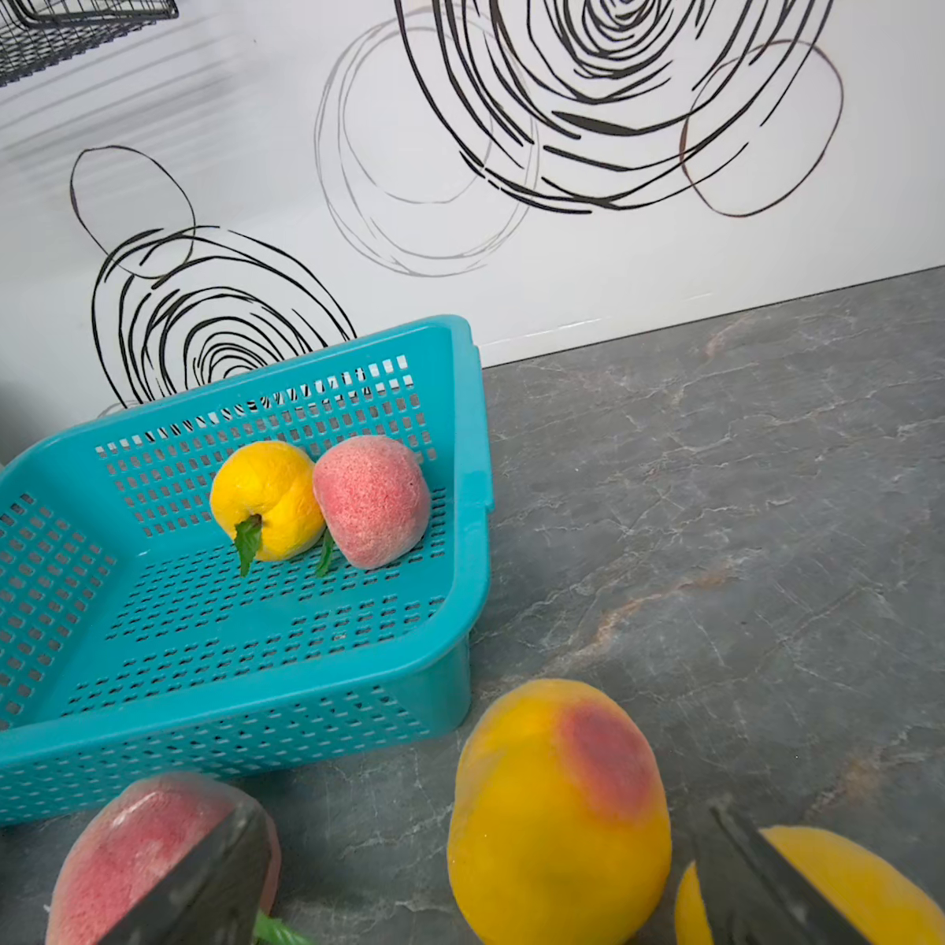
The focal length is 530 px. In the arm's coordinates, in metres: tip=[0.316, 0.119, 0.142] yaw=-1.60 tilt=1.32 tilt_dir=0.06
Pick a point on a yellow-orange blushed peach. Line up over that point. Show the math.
Yellow-orange blushed peach: pixel (561, 811)
Going straight down, the gripper lands at: (579, 891)
Gap right in the image ≈ -0.001 m
Gap up in the image ≈ 0.016 m
Image right, in the arm's axes = (cos(yaw), sin(yaw)) = (cos(-1.60), sin(-1.60)) = (-0.029, -1.000)
Image up, in the arm's axes = (-sin(yaw), cos(yaw)) = (1.000, -0.029)
Move = gap right * image right + gap up * image up = -0.001 * (-0.029, -1.000) + 0.016 * (1.000, -0.029) = (0.016, 0.001) m
Target = tip + move = (0.316, 0.119) + (0.016, 0.001) = (0.332, 0.120) m
Length of the move = sqrt(0.016^2 + 0.001^2) = 0.016 m
Already lined up (within 0.02 m)? 0.016 < 0.02, so yes
